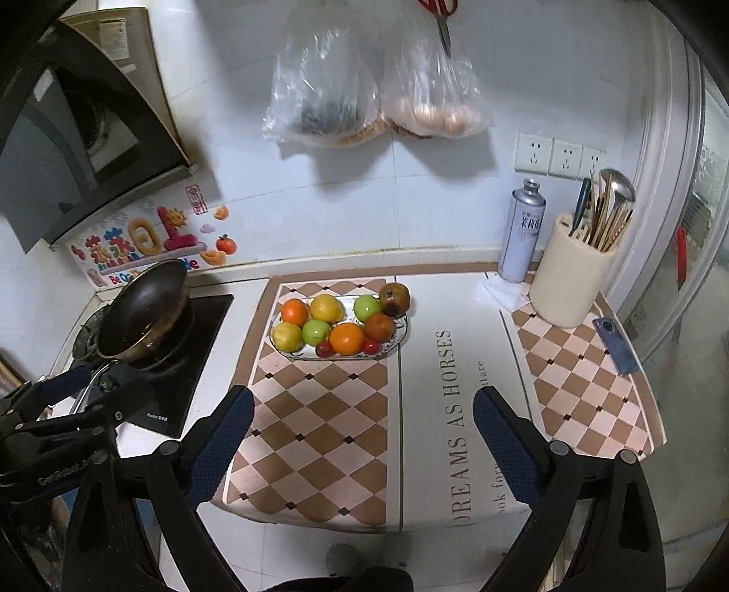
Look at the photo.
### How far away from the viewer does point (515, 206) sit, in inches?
Its depth is about 19.7 inches.

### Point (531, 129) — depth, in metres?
Estimated at 0.418 metres.

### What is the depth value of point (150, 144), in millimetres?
The camera is 354 millimetres from point (150, 144).

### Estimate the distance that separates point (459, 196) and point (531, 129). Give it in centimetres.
roughly 23.6 centimetres

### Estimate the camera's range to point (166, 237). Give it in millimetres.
Point (166, 237) sits about 646 millimetres away.

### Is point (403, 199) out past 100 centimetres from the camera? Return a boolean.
False

